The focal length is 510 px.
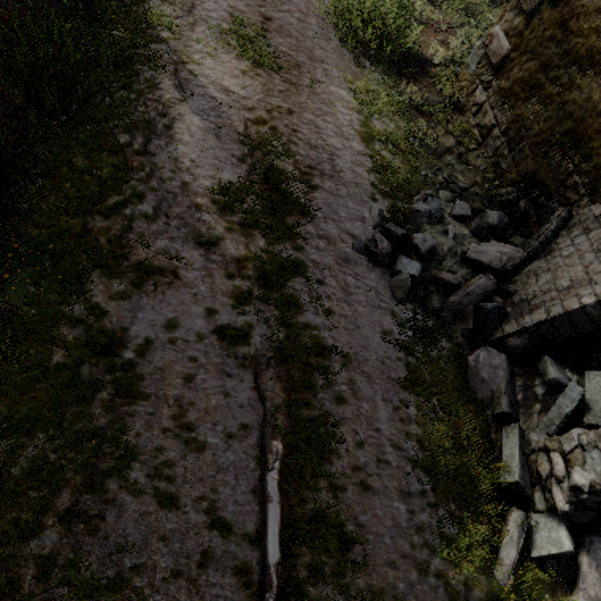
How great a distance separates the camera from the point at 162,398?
4.44 metres

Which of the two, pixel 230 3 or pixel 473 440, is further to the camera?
pixel 230 3

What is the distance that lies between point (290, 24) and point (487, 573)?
8590 mm

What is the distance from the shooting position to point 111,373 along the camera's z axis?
4.42 m

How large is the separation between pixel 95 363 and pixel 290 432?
1.83 metres

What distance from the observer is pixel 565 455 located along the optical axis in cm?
468

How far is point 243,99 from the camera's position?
7.25 metres

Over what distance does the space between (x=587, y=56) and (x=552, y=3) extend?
122cm

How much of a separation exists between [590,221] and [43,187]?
641 centimetres

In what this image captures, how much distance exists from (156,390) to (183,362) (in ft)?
1.22

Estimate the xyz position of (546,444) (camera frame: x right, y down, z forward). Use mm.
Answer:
(2408, 1422, 4911)

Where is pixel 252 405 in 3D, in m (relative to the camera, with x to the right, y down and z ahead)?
(-0.44, 0.98, 4.69)

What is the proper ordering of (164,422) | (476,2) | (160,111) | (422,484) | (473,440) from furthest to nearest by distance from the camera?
(476,2) > (160,111) > (473,440) > (422,484) > (164,422)

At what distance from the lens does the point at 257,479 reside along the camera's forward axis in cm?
432

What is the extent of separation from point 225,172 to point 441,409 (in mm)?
3766

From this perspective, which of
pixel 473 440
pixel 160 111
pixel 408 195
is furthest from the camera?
pixel 408 195

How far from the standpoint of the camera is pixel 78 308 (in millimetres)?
4742

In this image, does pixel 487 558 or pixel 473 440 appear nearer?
pixel 487 558

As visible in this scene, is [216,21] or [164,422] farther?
[216,21]

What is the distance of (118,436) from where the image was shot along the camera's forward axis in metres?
4.14

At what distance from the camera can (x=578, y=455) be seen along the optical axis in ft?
15.0

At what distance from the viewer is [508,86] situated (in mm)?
8087

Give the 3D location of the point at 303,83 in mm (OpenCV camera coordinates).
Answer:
(53, -3355, 7951)
